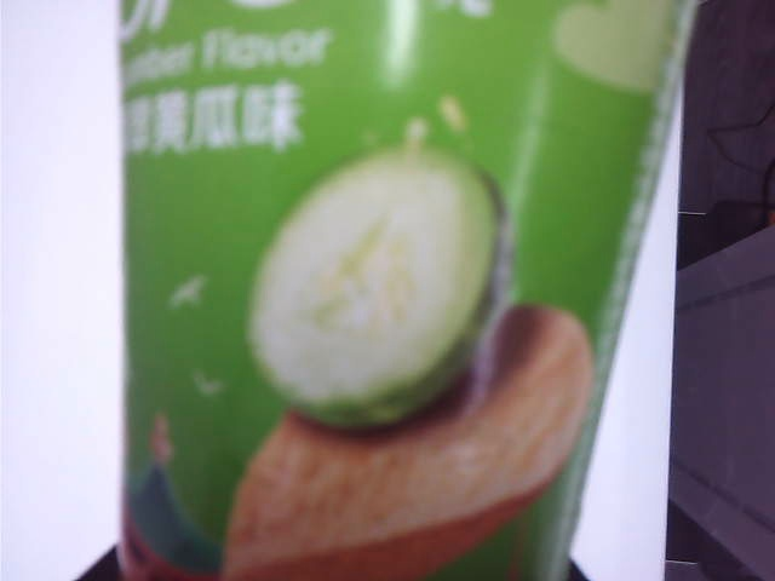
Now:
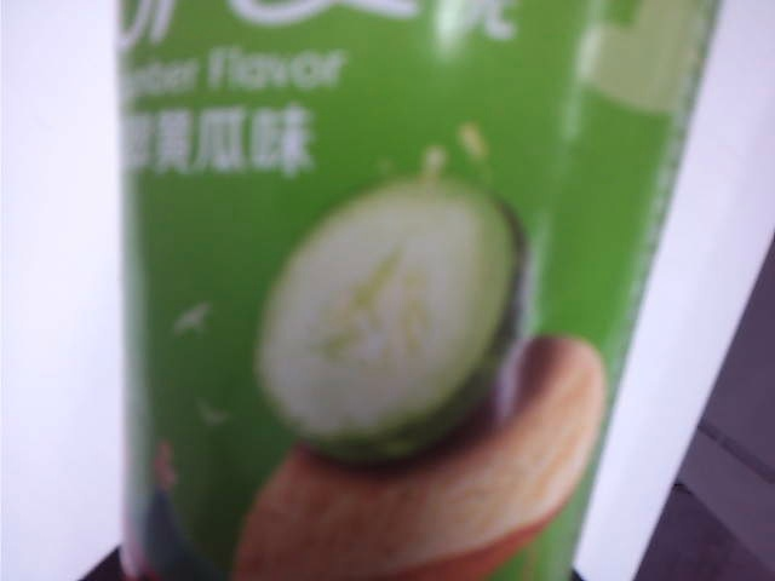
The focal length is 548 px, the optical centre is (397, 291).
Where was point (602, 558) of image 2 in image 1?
out of view
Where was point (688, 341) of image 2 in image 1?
[654, 416]
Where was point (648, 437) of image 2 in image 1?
[643, 503]
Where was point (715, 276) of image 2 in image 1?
[660, 358]
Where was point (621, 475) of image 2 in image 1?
[629, 540]
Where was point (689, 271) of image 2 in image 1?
[637, 359]
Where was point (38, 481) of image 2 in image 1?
out of view
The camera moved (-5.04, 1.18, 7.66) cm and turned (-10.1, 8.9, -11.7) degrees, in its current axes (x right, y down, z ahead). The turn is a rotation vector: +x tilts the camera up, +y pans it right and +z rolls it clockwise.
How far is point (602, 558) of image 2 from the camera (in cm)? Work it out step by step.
Same point in image 1: out of view, so can't triangulate
Depth ~ 25.5 cm
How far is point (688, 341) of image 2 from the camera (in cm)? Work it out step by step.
Same point in image 1: (654, 416)
Lens distortion: small
Corrected for the turn = (654, 416) rotated by (10.1, -8.9, 11.7) degrees = (533, 351)
Parallax in x = 533 - 688 = -155 px
Pixels from centre = 533 - 397 = 136 px
Depth = (focal length * move right - pixels from centre * move ahead) / parallax = (548 * (-5.04) - 136 * 7.66) / (-155) = (-2761.92 - 1041.76) / (-155) = -3803.68 / (-155) = 24.5 cm
